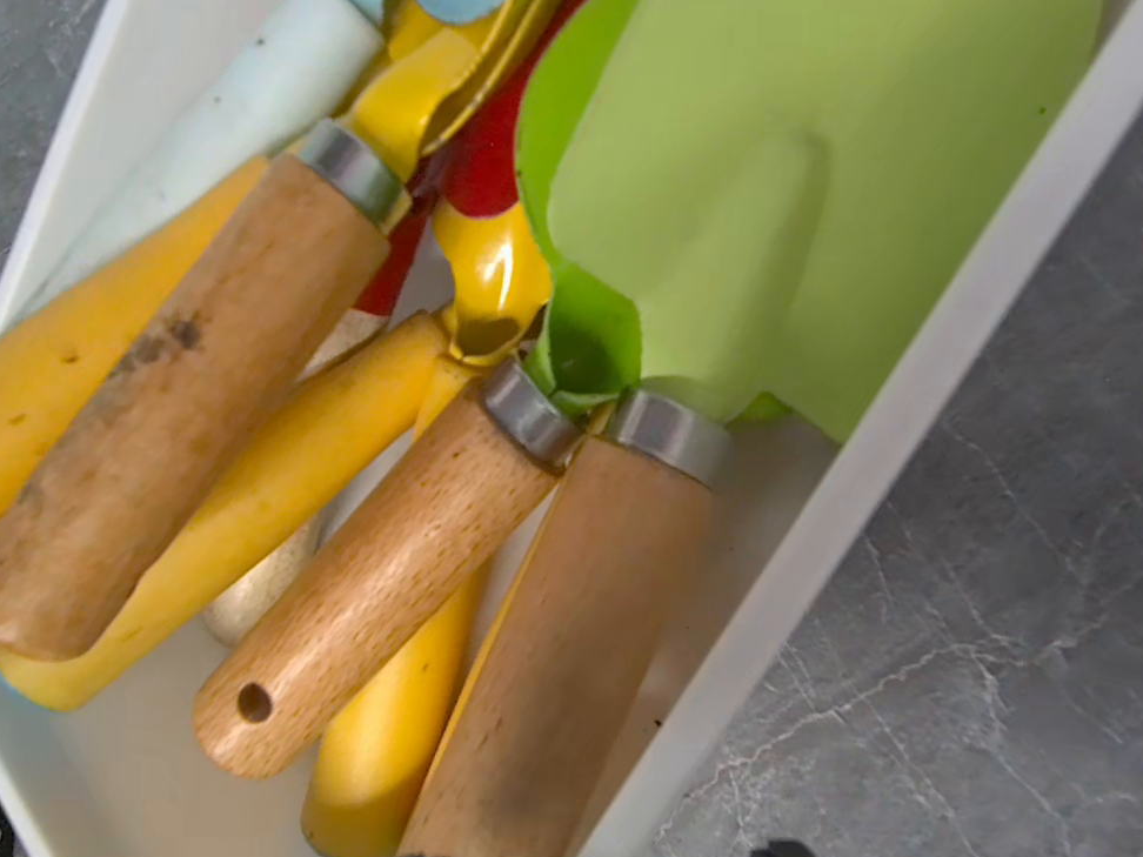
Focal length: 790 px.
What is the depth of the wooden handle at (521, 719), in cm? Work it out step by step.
Actual span: about 2.4 cm
Opposite edges: (462, 694), (606, 757)
Span in the image = sqrt((606 - 462)^2 + (757 - 694)^2) = 157 px
Distance = focal length * actual span / span in the image = 790 * 2.4 / 157 = 12.1 cm
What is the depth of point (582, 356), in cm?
12.8
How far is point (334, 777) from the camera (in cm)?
15.7
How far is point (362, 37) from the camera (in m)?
0.141
